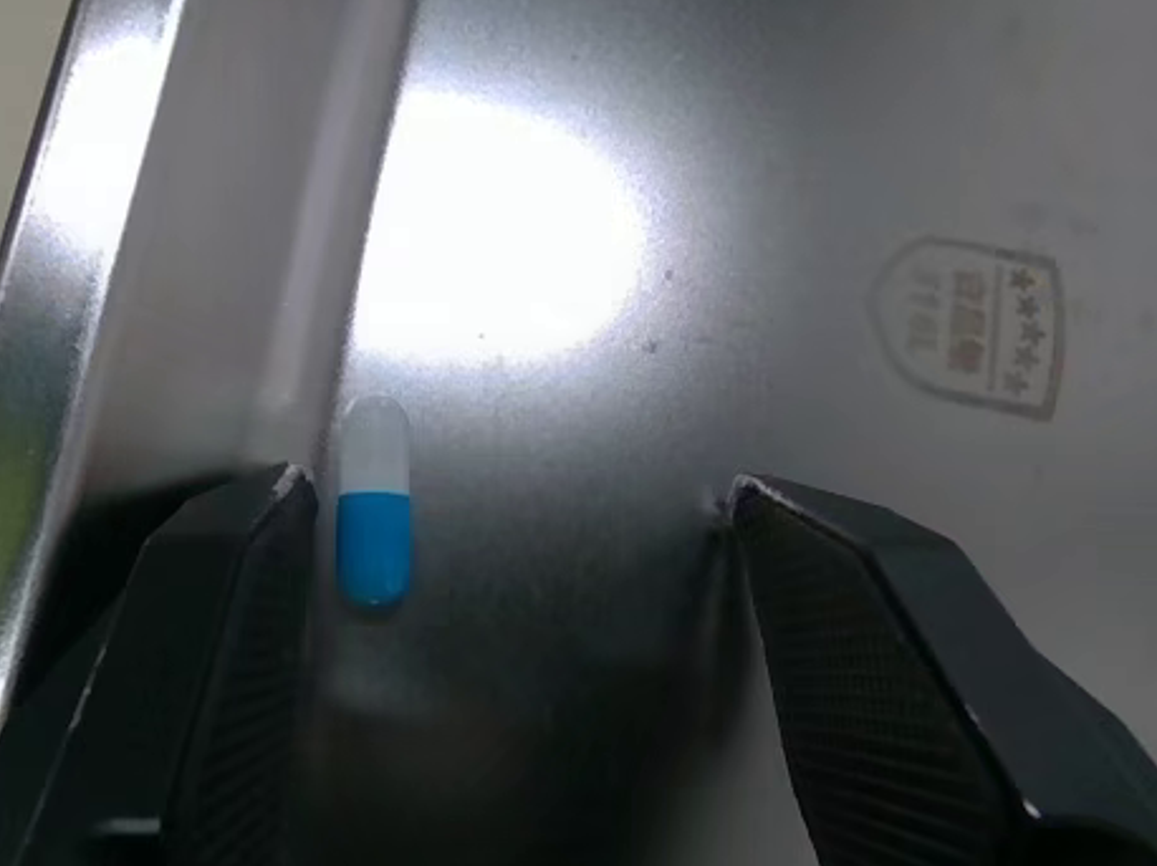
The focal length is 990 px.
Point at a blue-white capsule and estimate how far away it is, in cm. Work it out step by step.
Pixel: (375, 443)
Opposite edges: (373, 397), (373, 607)
Span in the image = 607 - 397 = 210 px
Actual span ~ 2.3 cm
Depth = focal length * actual span / span in the image = 990 * 2.3 / 210 = 10.8 cm
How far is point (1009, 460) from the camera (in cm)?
11.5
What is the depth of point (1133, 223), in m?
0.122
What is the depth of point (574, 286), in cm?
11.4
